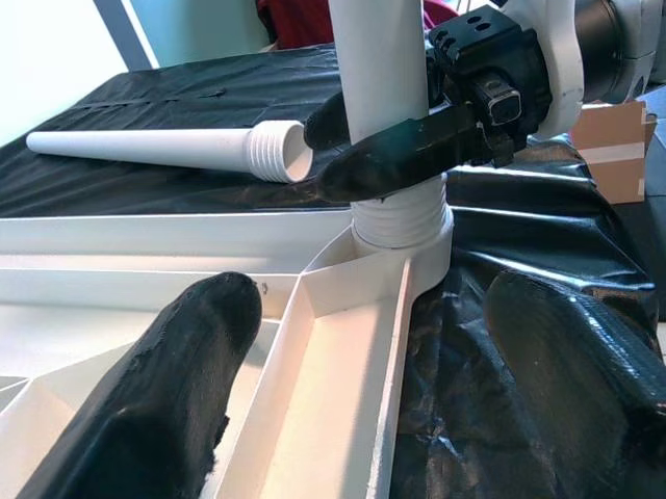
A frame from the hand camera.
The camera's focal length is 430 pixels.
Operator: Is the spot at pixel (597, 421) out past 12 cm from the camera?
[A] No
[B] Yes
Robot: A
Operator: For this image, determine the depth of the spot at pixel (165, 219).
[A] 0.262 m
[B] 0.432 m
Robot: A
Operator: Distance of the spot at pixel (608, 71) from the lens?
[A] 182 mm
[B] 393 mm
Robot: A
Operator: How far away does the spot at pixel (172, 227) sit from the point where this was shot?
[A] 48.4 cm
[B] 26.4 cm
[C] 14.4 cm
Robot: B
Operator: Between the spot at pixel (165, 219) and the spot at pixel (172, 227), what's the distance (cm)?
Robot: 0.6 cm
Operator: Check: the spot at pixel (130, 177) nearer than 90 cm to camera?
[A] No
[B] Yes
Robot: B
